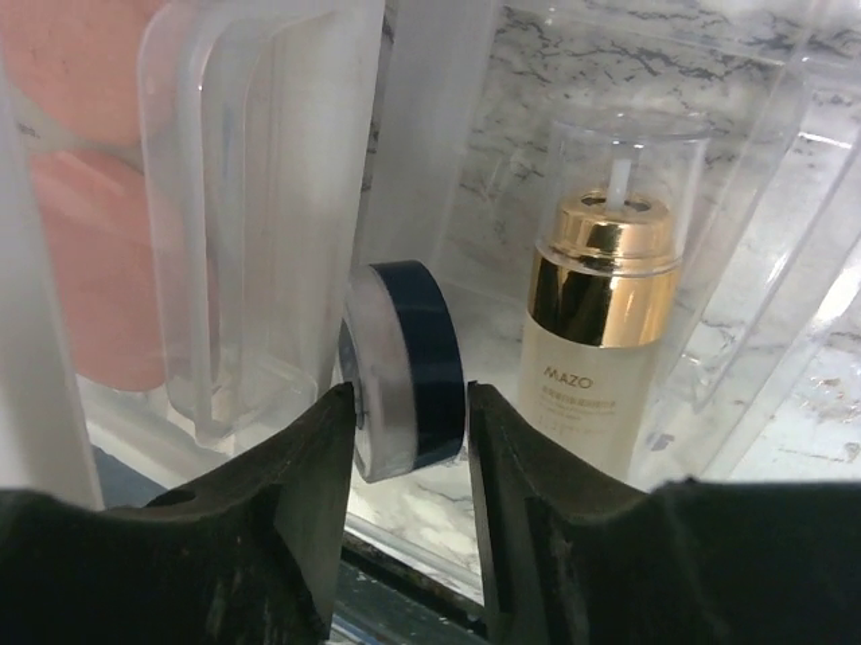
Prompt: Putting the gold-collared pump bottle @ (592, 336) and the round blue compact in a lunchbox without changing their sideways order in the image, on which side does the round blue compact end up: left or right? Answer in JSON.
Response: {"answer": "left"}

Prompt: If the robot exchanged the positions of the round blue compact and the gold-collared pump bottle @ (592, 336), would the round blue compact appear on the left or right of the gold-collared pump bottle @ (592, 336)? Answer in JSON.
Response: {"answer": "right"}

